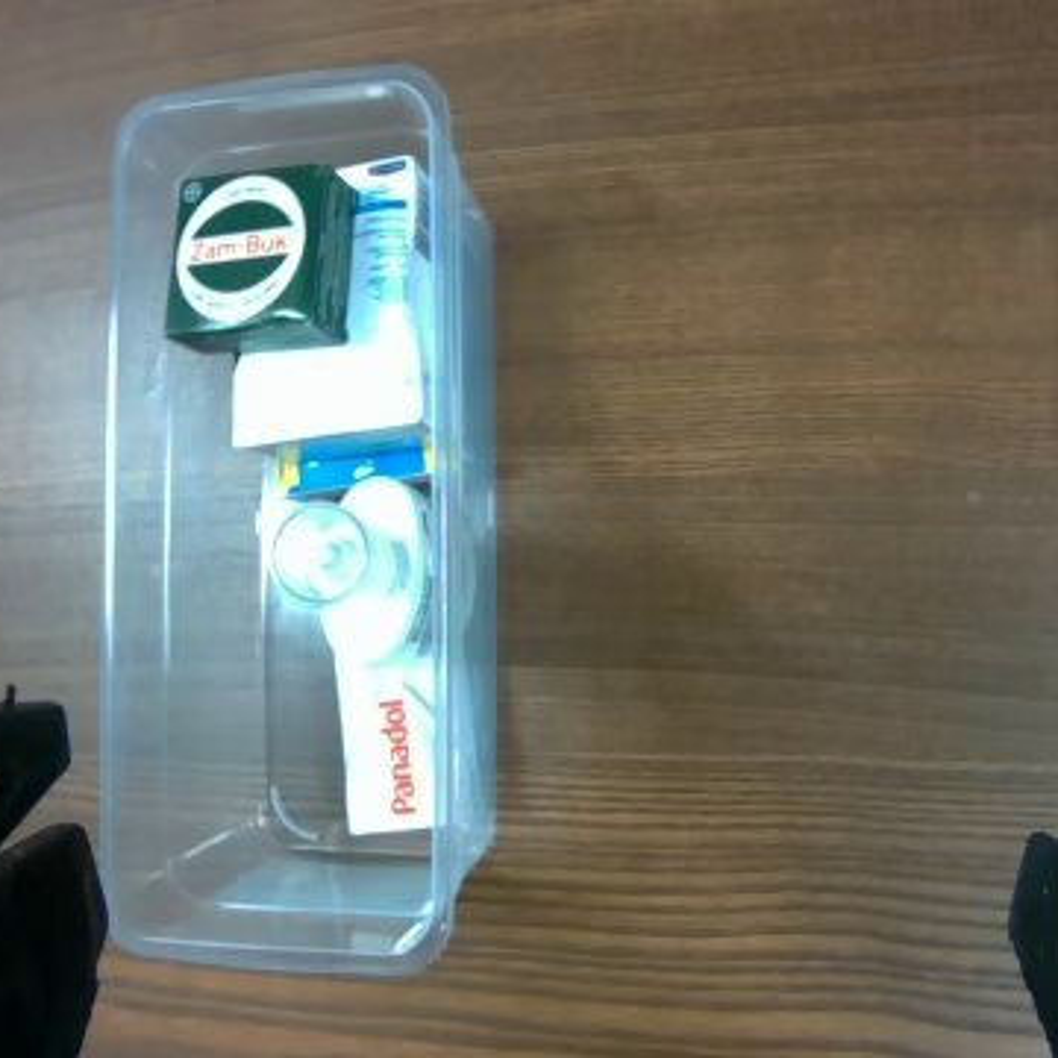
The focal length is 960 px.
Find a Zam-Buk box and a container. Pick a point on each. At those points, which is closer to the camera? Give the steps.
Zam-Buk box: at (254, 260), depth: about 34.3 cm
Container: at (213, 677), depth: about 44.4 cm
Compare the depths: 34.3 < 44.4
Closer: Zam-Buk box
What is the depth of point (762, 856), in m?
0.394
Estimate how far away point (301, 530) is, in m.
0.371
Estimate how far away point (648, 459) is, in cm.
41.4
